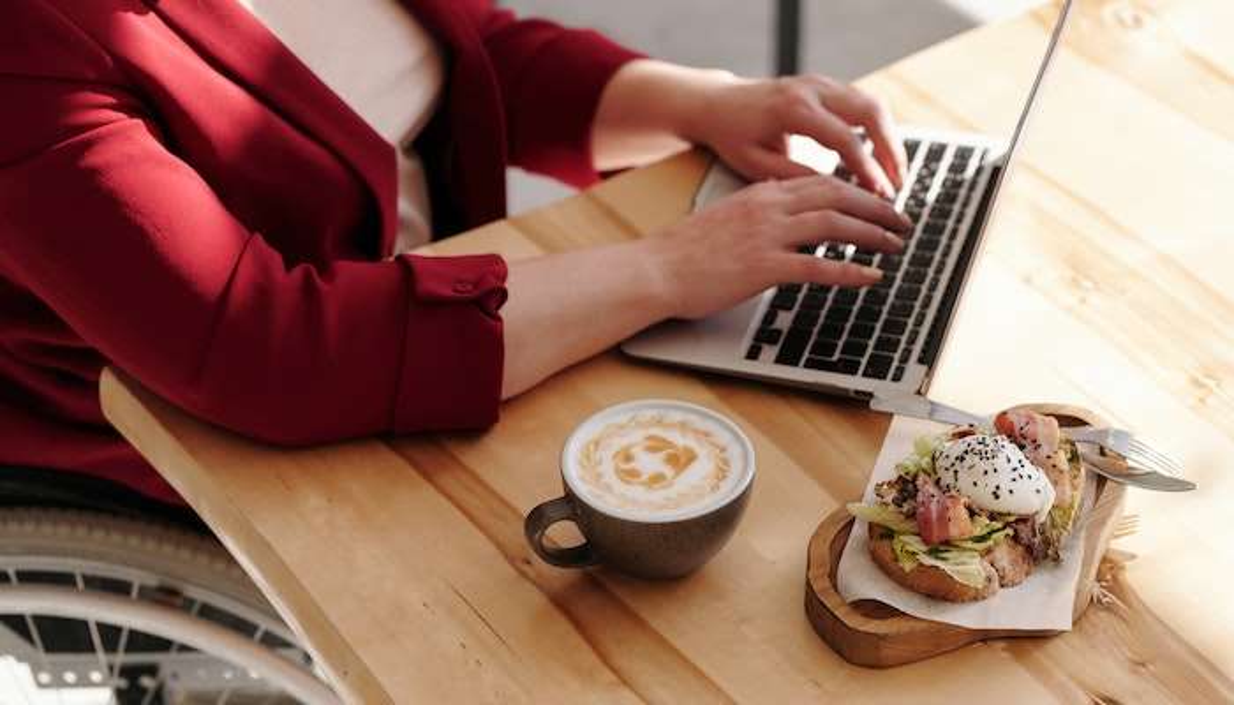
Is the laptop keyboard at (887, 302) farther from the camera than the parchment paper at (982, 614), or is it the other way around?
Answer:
laptop keyboard
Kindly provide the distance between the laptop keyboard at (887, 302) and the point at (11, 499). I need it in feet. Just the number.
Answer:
2.0
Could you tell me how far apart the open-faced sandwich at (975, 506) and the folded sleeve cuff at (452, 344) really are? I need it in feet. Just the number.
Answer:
1.2
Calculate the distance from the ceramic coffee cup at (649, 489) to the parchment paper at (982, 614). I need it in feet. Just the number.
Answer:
0.7
